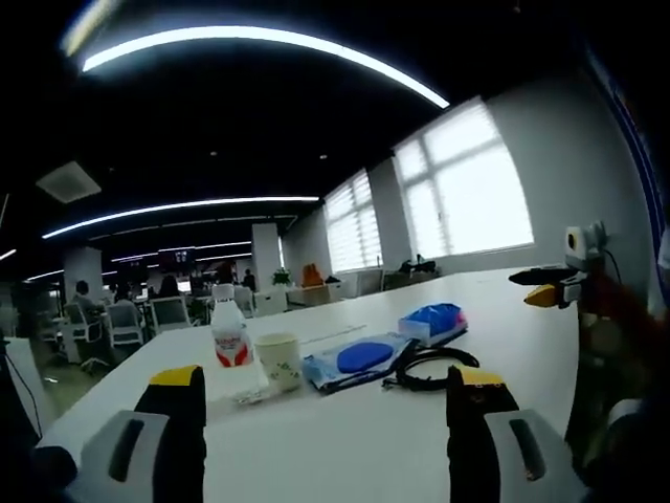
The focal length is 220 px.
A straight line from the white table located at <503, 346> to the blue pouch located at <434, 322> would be 15.3 cm long.
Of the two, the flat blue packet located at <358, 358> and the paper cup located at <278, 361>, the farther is the flat blue packet.
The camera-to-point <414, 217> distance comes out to 309.5 cm.
